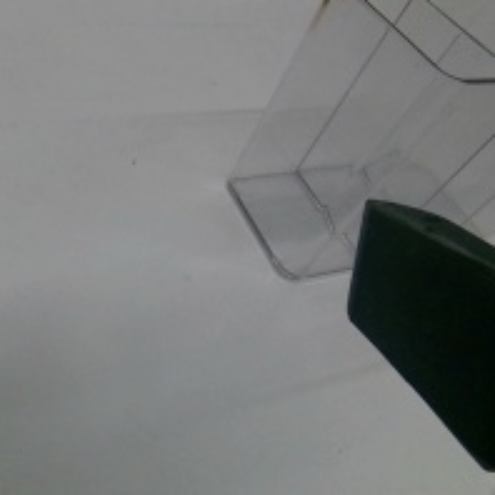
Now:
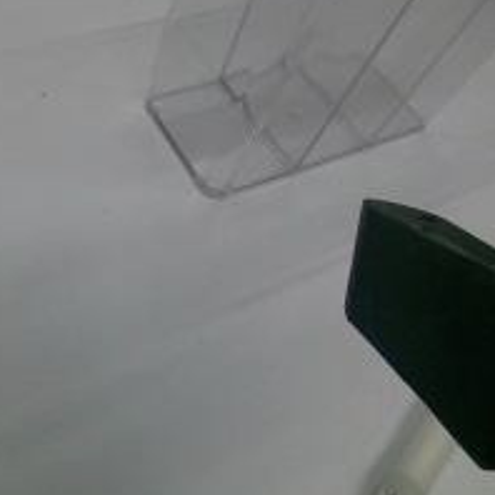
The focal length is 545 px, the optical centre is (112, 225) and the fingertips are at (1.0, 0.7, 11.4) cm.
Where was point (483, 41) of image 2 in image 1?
out of view
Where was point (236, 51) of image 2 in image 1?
[316, 148]
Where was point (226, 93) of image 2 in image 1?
[302, 185]
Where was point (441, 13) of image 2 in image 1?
out of view
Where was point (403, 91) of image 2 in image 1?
[469, 210]
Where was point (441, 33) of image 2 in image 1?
out of view
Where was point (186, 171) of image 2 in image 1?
[263, 251]
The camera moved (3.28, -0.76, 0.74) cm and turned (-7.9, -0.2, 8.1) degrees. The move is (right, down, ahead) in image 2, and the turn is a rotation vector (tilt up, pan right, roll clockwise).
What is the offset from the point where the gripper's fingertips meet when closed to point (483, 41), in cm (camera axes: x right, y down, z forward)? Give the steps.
Match in image 1: out of view, so can't triangulate
Depth ≈ 20.7 cm
Right of the camera ≈ 14.3 cm
Down from the camera ≈ -7.1 cm
From the fingertips = (right, down, depth) - fingertips = (14.3, -7.1, 20.7) - (1.0, 0.7, 11.4) = (13.3, -7.8, 9.3) cm
Between the fingers? no
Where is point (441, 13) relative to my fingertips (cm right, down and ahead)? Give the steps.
Match in image 1: out of view, so can't triangulate
Depth ≈ 17.8 cm
Right of the camera ≈ 10.9 cm
Down from the camera ≈ -7.0 cm
From the fingertips = (right, down, depth) - fingertips = (10.9, -7.0, 17.8) - (1.0, 0.7, 11.4) = (9.9, -7.7, 6.4) cm
Between the fingers? no
